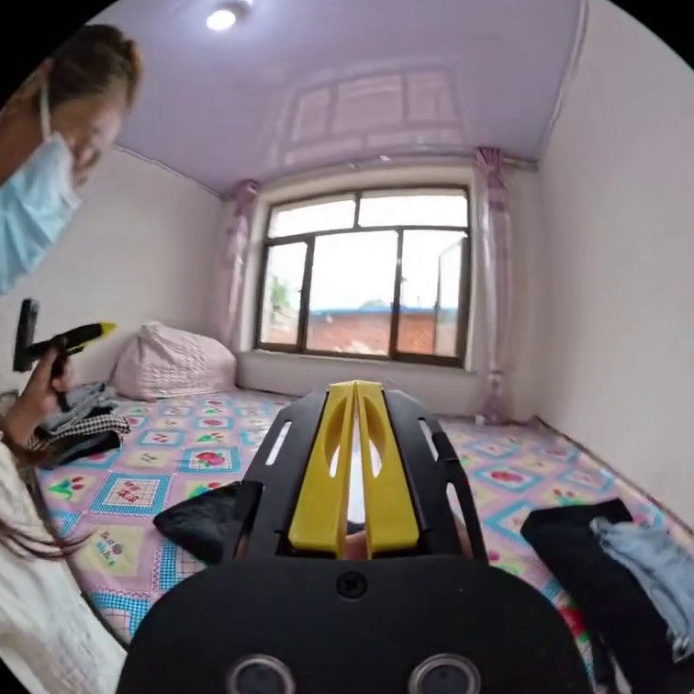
Q: Does the point at (263,219) or the point at (553,408) sit farther from the camera? Answer in a sentence.
A: Between the point at (553,408) and the point at (263,219), the one that lies farther from the camera is the point at (263,219).
Q: How far from the camera would you say the point at (170,294) is? Answer in a sentence.
A: The point at (170,294) is at a depth of 251 cm.
Q: Range to the point at (243,253)? Answer in a sentence.
A: Looking through the camera, the point at (243,253) is about 288 cm away.
Q: nearer the camera? the point at (462,244) or the point at (211,467)
Answer in a sentence.
A: Between the point at (211,467) and the point at (462,244), the nearer to the camera turns out to be the point at (211,467).
Q: camera to the point at (352,294) distance pls
Answer in a sentence.
A: The distance between the lens and the point at (352,294) is 274 cm.
Q: Straight-line distance, the point at (263,219) to the point at (211,467)? Answer in a sentence.
A: A straight line from the point at (263,219) to the point at (211,467) would be 299 cm long.
Q: Kindly provide the distance between the point at (170,294) and the point at (352,294). Answer in a sentence.
A: The real-world distance between the point at (170,294) and the point at (352,294) is approximately 201 cm.
